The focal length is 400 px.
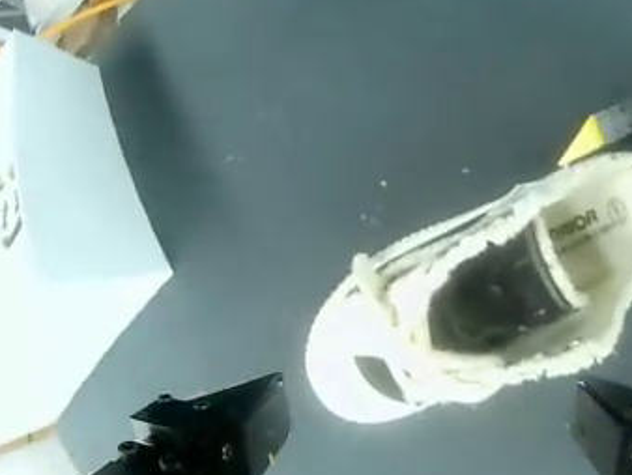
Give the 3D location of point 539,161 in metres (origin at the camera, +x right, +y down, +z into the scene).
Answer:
(0.147, -0.053, 0.230)

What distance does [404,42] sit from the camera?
0.880 ft

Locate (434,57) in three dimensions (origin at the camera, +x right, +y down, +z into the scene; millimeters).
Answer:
(80, -134, 259)

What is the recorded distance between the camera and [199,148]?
1.086 feet

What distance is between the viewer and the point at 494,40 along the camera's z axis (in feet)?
0.798

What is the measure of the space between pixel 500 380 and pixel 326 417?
16.6 centimetres

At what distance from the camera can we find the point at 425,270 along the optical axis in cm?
17.9

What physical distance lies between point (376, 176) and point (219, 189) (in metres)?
0.132

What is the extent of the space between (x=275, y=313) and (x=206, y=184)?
122mm

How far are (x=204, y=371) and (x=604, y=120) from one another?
1.165 feet

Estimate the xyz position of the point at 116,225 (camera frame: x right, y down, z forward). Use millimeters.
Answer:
(-171, -10, 305)

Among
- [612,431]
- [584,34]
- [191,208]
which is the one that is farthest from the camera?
[191,208]

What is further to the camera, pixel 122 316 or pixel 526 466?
pixel 122 316

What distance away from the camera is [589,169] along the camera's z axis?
6.75 inches

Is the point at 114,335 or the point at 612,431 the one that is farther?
the point at 114,335

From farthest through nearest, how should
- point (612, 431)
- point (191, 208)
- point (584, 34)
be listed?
point (191, 208) → point (584, 34) → point (612, 431)

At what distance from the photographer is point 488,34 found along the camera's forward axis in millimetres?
245

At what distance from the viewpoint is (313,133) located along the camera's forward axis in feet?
0.955

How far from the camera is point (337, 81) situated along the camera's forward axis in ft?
0.939

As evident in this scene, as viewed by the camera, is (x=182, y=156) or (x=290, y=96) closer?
(x=290, y=96)

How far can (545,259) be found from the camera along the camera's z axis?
0.530ft

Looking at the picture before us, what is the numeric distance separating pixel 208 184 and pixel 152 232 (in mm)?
74

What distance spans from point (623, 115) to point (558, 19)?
111mm
